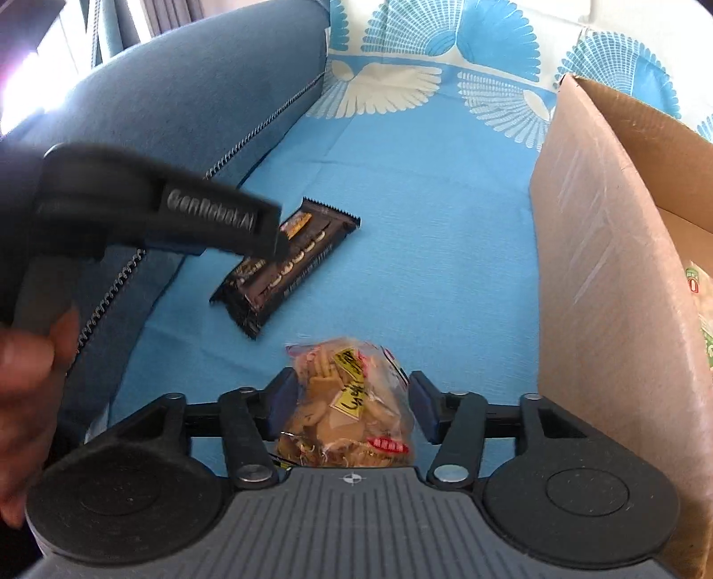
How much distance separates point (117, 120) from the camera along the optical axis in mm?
164

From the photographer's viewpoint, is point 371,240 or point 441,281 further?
point 371,240

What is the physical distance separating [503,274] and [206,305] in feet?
0.729

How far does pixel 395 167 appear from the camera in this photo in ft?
1.011

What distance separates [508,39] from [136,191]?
1.741ft

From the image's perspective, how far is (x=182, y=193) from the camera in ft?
0.267

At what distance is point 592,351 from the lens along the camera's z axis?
126mm

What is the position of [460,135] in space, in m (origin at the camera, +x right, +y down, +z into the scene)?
(0.126, -0.191, 0.343)

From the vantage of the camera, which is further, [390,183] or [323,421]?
[390,183]

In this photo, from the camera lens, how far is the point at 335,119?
14.92 inches

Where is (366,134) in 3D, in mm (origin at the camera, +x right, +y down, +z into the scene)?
(15, -187, 348)

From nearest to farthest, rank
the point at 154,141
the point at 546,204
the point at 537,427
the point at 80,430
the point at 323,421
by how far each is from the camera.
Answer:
1. the point at 537,427
2. the point at 323,421
3. the point at 80,430
4. the point at 154,141
5. the point at 546,204

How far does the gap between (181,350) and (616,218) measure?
272 millimetres

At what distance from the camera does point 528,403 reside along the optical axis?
83 millimetres

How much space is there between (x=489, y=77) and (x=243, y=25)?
34.5 cm

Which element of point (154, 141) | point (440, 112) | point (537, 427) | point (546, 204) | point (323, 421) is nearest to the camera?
point (537, 427)

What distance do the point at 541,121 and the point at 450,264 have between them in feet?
1.062

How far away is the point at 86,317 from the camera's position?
0.560 feet

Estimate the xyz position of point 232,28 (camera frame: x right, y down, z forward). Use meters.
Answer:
(-0.131, -0.292, 0.253)

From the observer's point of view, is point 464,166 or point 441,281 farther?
point 464,166

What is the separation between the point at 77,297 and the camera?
164 mm

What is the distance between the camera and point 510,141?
33.6 centimetres

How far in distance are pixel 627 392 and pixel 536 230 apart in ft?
0.645
